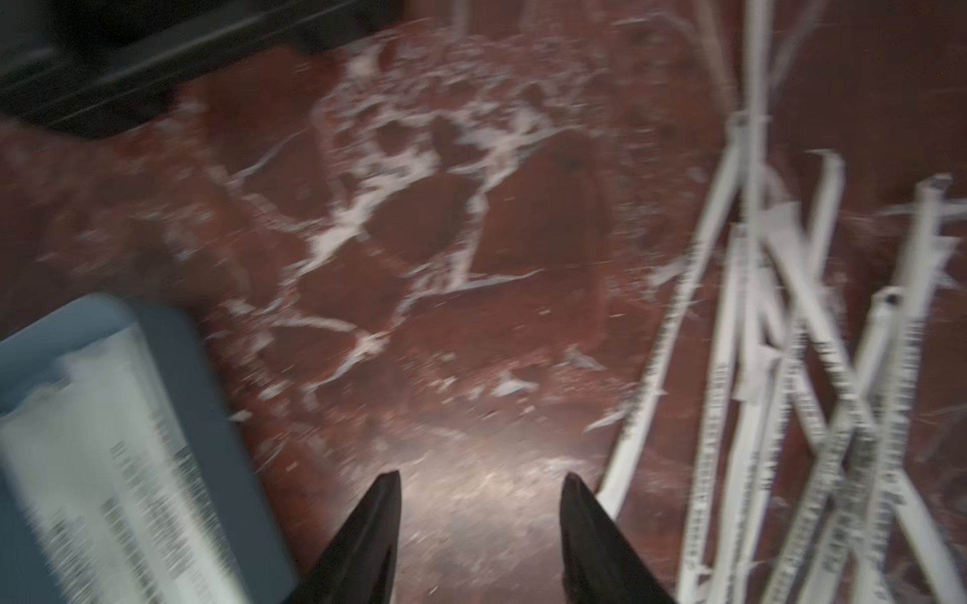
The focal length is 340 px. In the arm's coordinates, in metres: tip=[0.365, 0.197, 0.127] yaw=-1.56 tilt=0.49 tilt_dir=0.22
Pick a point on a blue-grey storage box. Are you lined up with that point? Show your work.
Blue-grey storage box: pixel (95, 315)
Where the gripper would land: (499, 389)
Gap right in the picture ~ -0.247 m
Gap up in the picture ~ 0.040 m
Picture right, in the arm's axes = (cos(yaw), sin(yaw)) = (cos(-1.56), sin(-1.56)) = (0.011, -1.000)
Picture up, in the arm's axes = (-sin(yaw), cos(yaw)) = (1.000, 0.011)
Move = gap right * picture right + gap up * picture up = -0.247 * (0.011, -1.000) + 0.040 * (1.000, 0.011) = (0.037, 0.247) m
New position = tip + move = (0.365, 0.197) + (0.037, 0.247) = (0.402, 0.444) m
Length of the move = sqrt(0.037**2 + 0.247**2) = 0.250 m
Lined up (within 0.02 m)? 0.250 >= 0.02, so no
